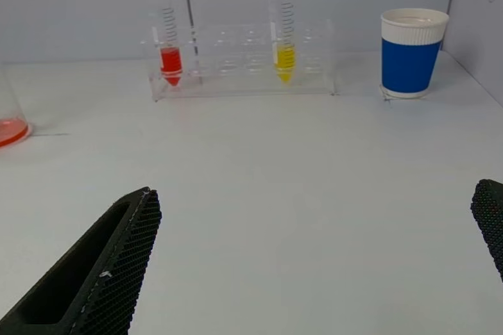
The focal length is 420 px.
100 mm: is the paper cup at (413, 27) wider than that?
No

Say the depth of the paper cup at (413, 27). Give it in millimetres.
Approximately 457 mm

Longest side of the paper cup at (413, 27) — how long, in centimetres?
Approximately 10.9 cm

